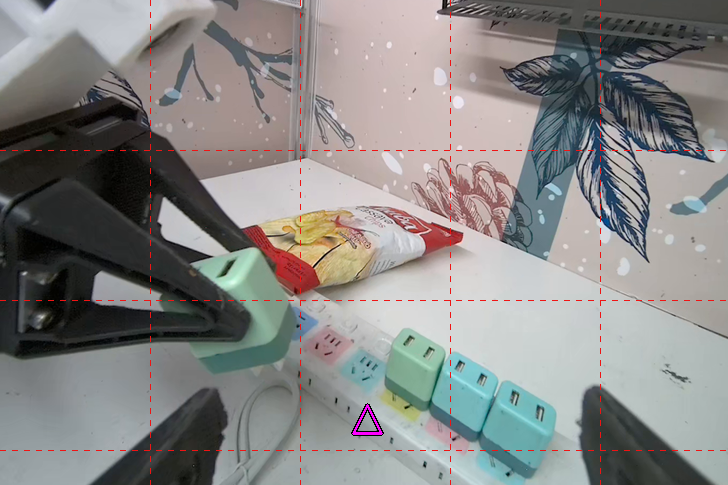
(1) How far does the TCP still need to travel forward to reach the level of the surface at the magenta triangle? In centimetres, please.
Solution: about 12 centimeters
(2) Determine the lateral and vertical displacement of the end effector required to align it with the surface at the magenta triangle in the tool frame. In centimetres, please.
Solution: left 2 centimeters, down 19 centimeters
